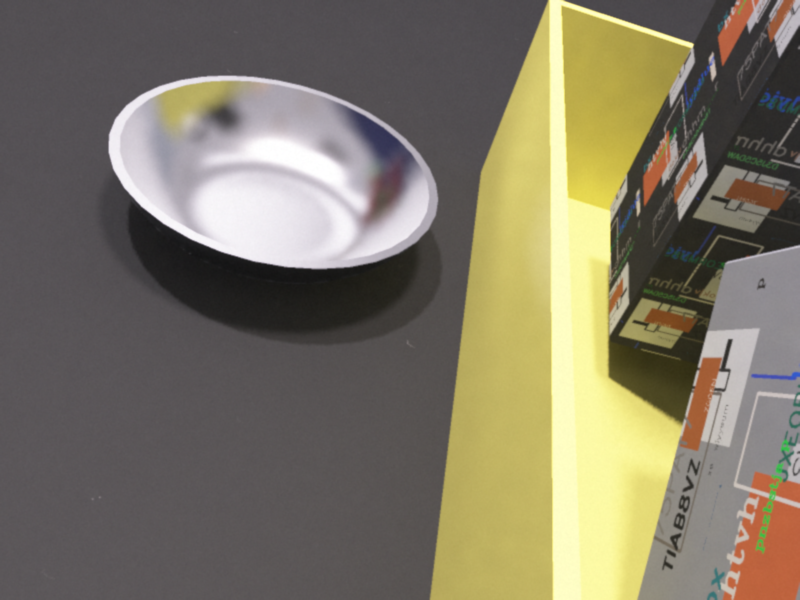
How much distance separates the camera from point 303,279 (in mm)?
239

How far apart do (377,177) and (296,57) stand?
110mm

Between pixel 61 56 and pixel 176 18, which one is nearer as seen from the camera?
pixel 61 56

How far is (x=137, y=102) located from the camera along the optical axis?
0.882 ft

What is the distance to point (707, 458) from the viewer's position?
174 millimetres

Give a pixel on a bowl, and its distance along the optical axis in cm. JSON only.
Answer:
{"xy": [272, 178], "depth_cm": 29.6}

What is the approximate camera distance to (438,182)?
33.1 cm

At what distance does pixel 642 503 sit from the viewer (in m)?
0.231

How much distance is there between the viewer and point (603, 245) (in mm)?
324

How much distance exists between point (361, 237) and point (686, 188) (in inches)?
4.20

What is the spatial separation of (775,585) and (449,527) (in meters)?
0.078

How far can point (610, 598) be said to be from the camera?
206 mm

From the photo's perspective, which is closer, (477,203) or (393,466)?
(393,466)

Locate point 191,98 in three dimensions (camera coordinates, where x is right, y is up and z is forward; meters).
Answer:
(-0.071, 0.068, 0.287)

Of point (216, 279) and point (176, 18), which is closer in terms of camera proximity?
point (216, 279)

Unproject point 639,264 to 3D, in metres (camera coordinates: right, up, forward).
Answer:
(0.069, 0.010, 0.246)

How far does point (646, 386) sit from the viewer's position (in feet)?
0.881

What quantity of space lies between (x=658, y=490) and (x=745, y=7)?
129 mm
